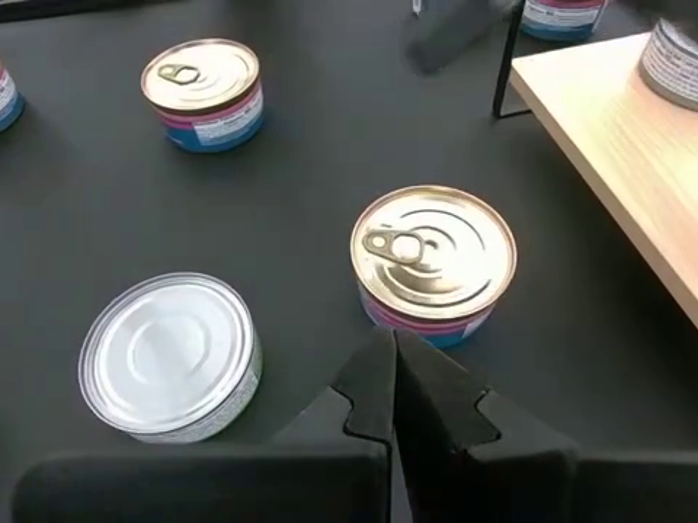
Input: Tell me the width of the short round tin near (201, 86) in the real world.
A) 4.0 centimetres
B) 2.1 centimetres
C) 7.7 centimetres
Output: C
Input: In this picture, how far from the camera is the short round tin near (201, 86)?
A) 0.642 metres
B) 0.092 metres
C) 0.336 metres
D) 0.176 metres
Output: C
